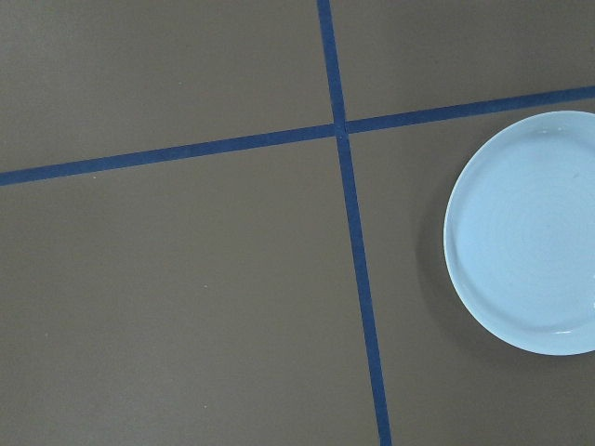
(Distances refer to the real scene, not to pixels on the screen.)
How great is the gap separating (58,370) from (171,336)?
10.1 cm

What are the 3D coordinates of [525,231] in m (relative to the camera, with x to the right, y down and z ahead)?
(0.188, 0.001, 0.360)

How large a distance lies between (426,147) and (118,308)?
0.291 metres

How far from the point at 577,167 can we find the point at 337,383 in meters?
0.265

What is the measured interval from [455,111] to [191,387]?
32.0cm

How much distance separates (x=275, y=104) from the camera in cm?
36.3

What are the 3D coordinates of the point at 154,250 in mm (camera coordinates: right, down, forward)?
(-119, 16, 367)

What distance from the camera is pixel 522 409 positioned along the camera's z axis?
369 mm

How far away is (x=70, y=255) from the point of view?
1.208 feet

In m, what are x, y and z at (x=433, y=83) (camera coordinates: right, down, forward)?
(0.113, -0.122, 0.361)

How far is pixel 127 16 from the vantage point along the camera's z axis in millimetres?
361

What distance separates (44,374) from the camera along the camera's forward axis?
1.218 ft

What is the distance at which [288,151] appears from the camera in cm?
36.4

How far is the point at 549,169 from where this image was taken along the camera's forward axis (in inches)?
14.05

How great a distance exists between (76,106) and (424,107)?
289mm

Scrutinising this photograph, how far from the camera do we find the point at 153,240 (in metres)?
0.367

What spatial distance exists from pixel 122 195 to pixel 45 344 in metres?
0.143

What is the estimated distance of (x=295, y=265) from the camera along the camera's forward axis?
14.44 inches
